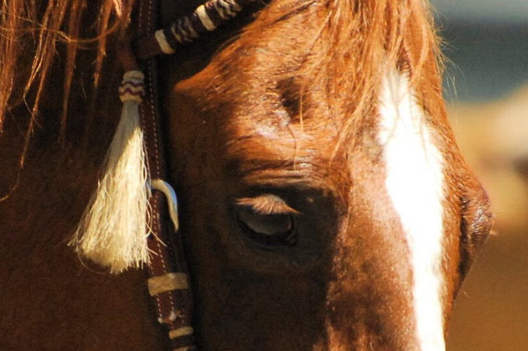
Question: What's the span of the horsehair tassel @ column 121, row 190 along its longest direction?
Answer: Approx. 12.7cm.

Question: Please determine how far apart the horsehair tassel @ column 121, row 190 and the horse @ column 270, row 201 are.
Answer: Approx. 9.1cm.

